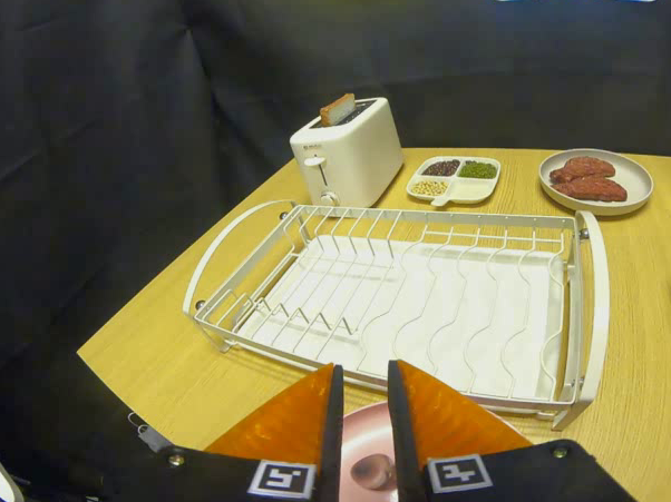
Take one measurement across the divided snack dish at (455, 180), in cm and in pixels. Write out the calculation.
Actual span ~ 16.3 cm
Opposite edges: (408, 181), (498, 181)
Apparent span = 498 - 408 = 90 px
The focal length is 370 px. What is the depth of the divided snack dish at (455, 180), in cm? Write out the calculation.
Depth = focal length * actual span / apparent span = 370 * 16.3 / 90 = 67.0 cm
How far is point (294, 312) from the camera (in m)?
0.413
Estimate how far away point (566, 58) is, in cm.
57.0
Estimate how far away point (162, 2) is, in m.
0.745
